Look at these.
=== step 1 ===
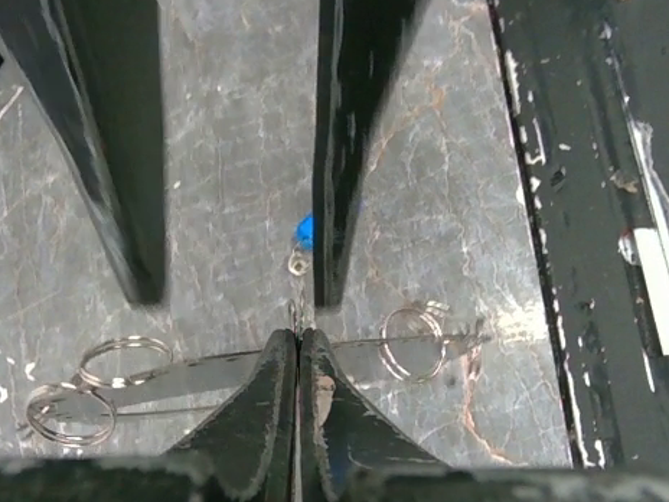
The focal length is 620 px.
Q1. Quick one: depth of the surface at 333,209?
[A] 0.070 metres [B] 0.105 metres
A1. B

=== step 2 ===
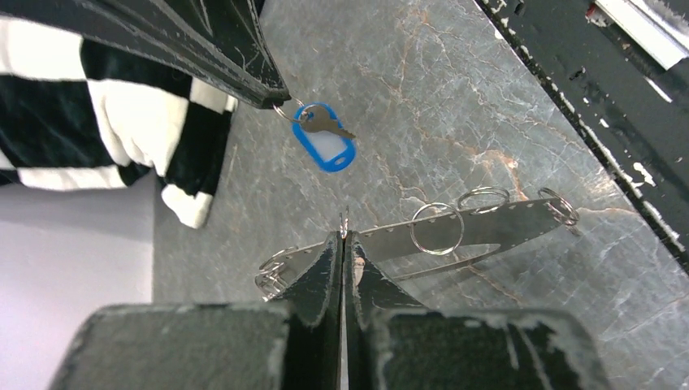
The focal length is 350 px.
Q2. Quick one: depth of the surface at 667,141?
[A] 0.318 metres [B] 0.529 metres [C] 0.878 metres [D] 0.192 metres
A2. D

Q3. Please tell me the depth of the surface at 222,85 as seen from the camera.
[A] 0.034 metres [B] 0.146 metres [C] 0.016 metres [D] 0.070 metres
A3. B

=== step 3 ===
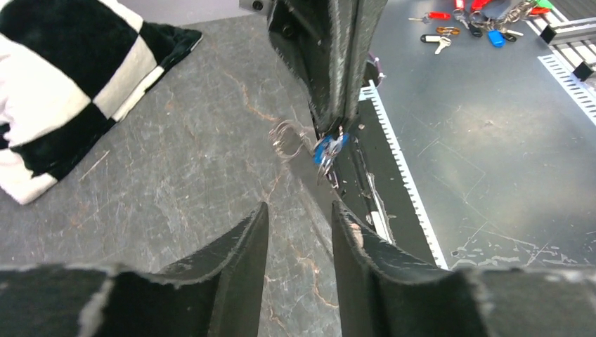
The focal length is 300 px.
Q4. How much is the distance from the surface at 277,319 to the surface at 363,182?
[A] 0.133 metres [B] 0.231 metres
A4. B

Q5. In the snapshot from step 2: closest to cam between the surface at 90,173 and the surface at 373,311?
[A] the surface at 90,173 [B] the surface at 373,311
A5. B

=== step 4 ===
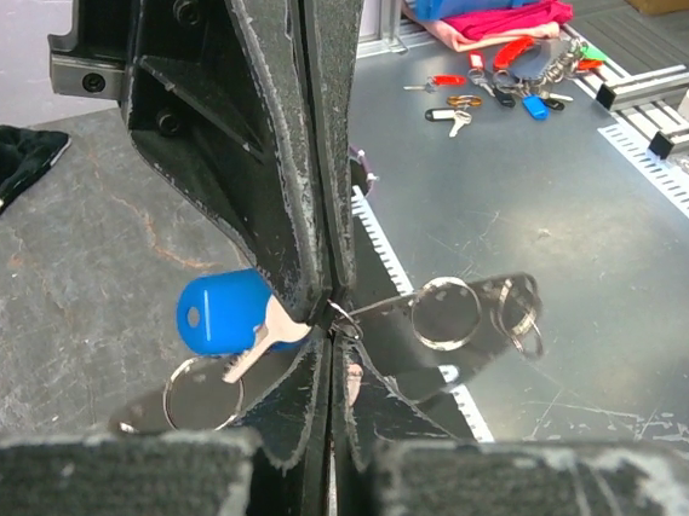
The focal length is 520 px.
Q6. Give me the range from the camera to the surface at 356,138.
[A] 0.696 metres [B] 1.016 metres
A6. A

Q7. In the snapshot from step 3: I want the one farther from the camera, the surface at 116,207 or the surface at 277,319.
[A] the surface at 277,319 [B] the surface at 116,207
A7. B

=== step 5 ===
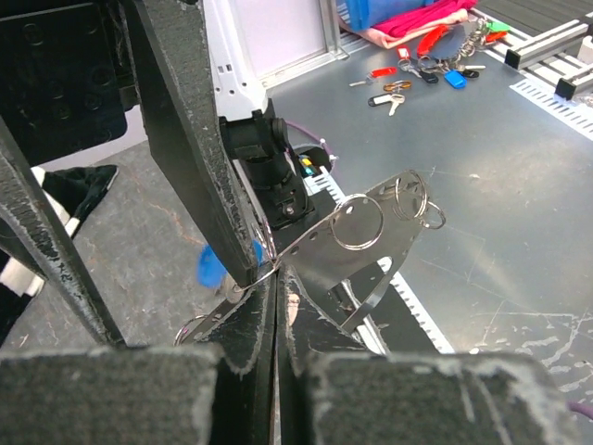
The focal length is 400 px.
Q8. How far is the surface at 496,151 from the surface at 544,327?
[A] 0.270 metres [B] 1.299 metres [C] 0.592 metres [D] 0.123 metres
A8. A

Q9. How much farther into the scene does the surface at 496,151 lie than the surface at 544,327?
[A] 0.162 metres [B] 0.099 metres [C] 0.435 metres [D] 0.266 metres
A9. A

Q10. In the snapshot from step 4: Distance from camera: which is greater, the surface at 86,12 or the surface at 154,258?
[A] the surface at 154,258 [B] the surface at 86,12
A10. A

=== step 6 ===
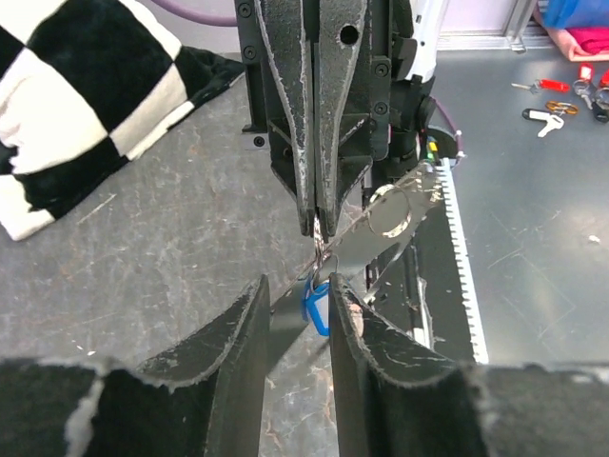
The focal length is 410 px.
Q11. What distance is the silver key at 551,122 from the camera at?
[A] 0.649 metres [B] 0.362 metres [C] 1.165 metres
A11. A

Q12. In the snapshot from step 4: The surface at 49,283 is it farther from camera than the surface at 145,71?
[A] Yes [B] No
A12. A

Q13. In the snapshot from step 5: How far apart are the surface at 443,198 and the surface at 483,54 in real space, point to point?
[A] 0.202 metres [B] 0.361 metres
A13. B

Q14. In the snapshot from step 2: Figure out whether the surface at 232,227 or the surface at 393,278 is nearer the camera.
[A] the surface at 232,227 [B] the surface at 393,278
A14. B

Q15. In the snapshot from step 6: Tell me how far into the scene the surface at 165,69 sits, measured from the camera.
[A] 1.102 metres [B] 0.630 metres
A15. B

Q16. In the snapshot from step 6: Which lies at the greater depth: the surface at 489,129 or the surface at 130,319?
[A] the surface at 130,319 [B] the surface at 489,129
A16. B

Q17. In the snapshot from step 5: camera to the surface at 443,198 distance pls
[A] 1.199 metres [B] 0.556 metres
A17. B

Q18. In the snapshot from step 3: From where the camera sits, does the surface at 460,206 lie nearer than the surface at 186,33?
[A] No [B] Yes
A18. B

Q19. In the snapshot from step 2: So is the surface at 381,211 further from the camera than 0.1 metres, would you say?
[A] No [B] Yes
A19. B

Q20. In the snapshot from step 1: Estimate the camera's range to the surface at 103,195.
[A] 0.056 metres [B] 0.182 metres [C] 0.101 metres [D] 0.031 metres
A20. C

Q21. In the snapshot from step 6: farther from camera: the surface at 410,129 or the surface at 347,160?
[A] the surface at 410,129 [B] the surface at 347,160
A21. A

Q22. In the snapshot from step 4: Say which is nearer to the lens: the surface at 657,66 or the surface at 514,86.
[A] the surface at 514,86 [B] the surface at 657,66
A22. A

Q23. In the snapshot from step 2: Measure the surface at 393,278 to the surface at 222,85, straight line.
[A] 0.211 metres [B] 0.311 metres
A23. A

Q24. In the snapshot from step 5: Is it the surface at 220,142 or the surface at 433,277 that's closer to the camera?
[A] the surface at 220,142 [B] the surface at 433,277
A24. A

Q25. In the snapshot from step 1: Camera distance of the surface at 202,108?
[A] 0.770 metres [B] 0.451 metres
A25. B

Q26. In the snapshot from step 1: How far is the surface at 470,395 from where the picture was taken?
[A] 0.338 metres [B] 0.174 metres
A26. A

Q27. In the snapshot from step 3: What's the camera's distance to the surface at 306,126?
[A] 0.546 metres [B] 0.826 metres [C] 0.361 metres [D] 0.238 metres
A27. A

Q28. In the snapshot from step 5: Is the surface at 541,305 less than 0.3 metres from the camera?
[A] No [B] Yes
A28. A

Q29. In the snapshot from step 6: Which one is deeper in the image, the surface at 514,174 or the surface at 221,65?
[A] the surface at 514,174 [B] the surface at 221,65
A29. B

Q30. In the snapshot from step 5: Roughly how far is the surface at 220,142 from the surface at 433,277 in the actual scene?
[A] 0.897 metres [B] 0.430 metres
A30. B

